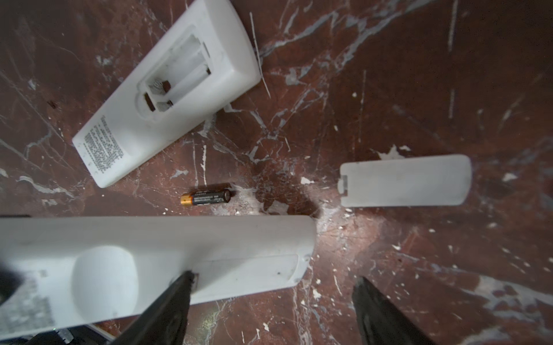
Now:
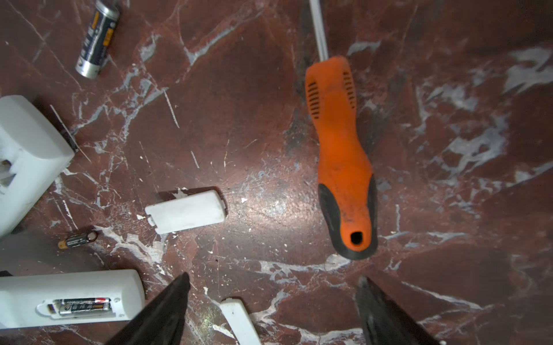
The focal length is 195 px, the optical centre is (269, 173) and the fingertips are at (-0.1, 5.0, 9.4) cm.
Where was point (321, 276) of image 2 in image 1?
out of view
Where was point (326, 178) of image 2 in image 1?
out of view
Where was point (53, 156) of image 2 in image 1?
[247, 72]
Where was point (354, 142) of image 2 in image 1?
out of view
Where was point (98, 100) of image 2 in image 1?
[329, 5]
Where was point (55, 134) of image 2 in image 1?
[251, 48]
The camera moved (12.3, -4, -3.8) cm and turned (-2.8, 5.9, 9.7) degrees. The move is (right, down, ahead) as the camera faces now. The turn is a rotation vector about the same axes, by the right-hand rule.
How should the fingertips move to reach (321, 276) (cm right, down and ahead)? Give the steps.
Same point in image 1: out of view, so can't triangulate
Estimated depth ≈ 15.7 cm
Right of the camera ≈ 4.2 cm
Down from the camera ≈ 7.7 cm
From the fingertips = (right, down, depth) - fingertips = (4.2, 7.7, 15.7) - (-0.1, 5.0, 9.4) = (4.3, 2.7, 6.3) cm
Between the fingers? no
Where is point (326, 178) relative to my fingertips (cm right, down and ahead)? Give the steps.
Same point in image 1: out of view, so can't triangulate
Estimated depth ≈ 10.1 cm
Right of the camera = (x - centre x) · depth / focal length = (326 - 269) · 10.1 / 195 = 3.0 cm
Down from the camera = (y - centre y) · depth / focal length = (178 - 173) · 10.1 / 195 = 0.3 cm
From the fingertips = (right, down, depth) - fingertips = (3.0, 0.3, 10.1) - (-0.1, 5.0, 9.4) = (3.1, -4.7, 0.7) cm
Between the fingers? no
